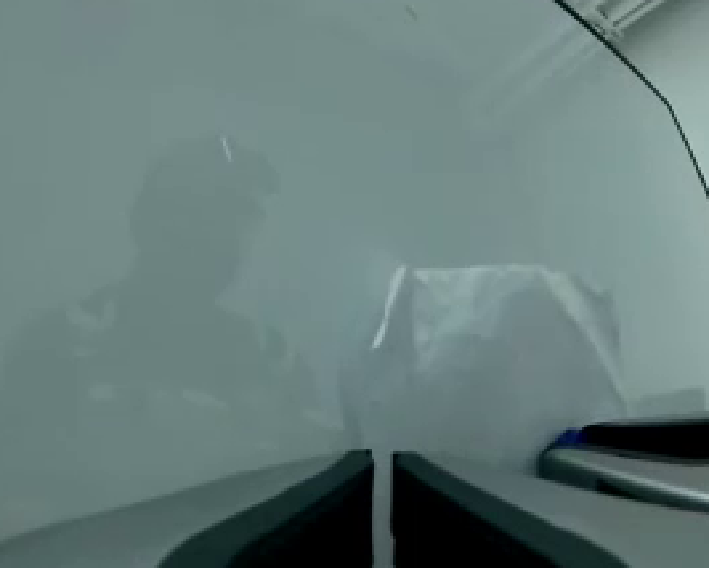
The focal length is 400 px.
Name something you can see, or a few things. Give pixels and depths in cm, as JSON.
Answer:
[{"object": "paper", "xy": [497, 338], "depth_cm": 18.7}]

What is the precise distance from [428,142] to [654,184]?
1.271 ft

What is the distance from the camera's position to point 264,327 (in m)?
0.134

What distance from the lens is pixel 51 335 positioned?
101 mm

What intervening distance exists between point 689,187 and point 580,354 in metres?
0.556

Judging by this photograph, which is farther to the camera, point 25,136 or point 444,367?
point 444,367

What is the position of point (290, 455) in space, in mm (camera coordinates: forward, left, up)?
(126, 21, -56)

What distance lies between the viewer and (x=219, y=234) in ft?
0.442

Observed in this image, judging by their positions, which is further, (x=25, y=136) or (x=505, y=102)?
(x=505, y=102)

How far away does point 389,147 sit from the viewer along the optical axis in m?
0.187

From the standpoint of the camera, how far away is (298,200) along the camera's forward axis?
0.154 meters

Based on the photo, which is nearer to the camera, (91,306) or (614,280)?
(91,306)

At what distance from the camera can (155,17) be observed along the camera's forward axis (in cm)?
14.3

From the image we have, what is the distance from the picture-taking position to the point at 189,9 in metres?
0.152

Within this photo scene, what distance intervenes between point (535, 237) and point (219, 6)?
8.41 inches

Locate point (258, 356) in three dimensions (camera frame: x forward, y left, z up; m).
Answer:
(0.130, 0.032, -0.024)

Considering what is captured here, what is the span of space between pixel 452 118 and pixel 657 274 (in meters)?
0.270

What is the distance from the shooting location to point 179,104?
13.9 cm
